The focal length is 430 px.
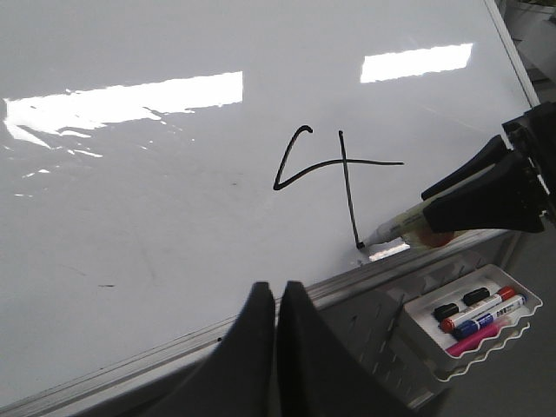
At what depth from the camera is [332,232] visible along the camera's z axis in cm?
35.6

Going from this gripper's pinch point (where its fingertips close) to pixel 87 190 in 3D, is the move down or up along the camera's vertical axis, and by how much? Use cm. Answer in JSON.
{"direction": "up", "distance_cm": 3.3}

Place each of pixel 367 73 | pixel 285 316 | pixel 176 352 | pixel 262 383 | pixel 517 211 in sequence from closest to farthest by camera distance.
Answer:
pixel 262 383 < pixel 285 316 < pixel 176 352 < pixel 517 211 < pixel 367 73

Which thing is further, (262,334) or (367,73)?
(367,73)

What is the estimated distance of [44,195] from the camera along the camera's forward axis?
26.1cm

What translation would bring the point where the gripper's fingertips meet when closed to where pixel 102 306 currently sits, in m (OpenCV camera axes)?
(-0.105, 0.036, 0.143)

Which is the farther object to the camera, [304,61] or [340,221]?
[304,61]

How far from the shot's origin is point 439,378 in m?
0.516

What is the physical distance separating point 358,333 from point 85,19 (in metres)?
0.421

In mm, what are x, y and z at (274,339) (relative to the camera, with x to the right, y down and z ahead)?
(-1, 30, 87)

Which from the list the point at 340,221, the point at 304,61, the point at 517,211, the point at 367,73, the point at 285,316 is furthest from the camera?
the point at 367,73

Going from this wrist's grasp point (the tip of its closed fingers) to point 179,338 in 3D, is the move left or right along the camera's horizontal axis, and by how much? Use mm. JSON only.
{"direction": "left", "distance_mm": 63}

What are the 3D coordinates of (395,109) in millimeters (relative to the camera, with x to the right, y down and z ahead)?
(118, -82, 433)

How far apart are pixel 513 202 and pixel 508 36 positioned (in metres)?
0.373

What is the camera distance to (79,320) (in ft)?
0.826

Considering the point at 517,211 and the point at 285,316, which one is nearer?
the point at 285,316

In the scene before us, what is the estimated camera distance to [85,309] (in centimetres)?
25.5

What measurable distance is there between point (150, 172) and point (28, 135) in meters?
0.075

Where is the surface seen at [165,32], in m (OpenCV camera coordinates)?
(-0.086, -0.121, 0.329)

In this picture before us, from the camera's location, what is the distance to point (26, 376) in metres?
0.232

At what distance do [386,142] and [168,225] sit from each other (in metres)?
0.229

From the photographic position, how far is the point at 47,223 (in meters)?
0.258

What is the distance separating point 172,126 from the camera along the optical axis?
12.31 inches

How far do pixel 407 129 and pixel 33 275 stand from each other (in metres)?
0.346

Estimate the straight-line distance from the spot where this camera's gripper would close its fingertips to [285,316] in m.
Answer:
0.024

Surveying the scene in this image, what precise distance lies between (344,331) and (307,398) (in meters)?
0.442

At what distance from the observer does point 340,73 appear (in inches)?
16.12
